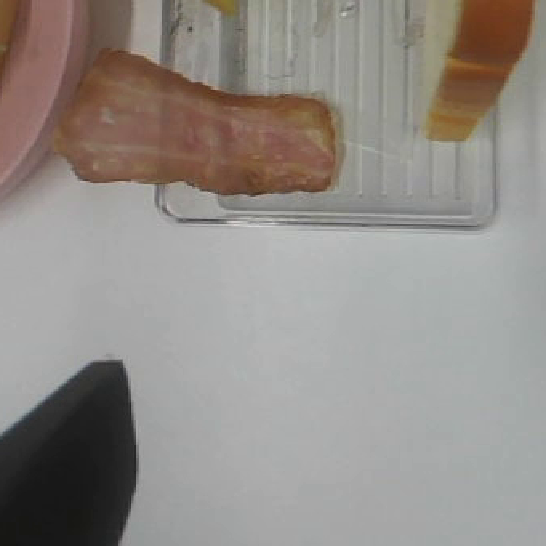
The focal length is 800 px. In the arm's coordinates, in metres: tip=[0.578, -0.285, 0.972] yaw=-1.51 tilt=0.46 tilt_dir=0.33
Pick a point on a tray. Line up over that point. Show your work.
Tray: at (325, 26)
Where the gripper would land: (404, 310)
Error right in the picture: about -0.035 m
Error up in the picture: about 0.122 m
Picture right, in the arm's axes = (cos(yaw), sin(yaw)) = (cos(-1.51), sin(-1.51)) = (0.061, -0.998)
Picture up, in the arm's axes = (-sin(yaw), cos(yaw)) = (0.998, 0.061)
Move = error right * picture right + error up * picture up = -0.035 * (0.061, -0.998) + 0.122 * (0.998, 0.061) = (0.120, 0.042) m
Target = tip + move = (0.578, -0.285) + (0.120, 0.042) = (0.698, -0.243) m
Distance to move = sqrt(0.120^2 + 0.042^2) = 0.127 m
Lined up before the move (within 0.02 m)? 0.127 >= 0.02, so no
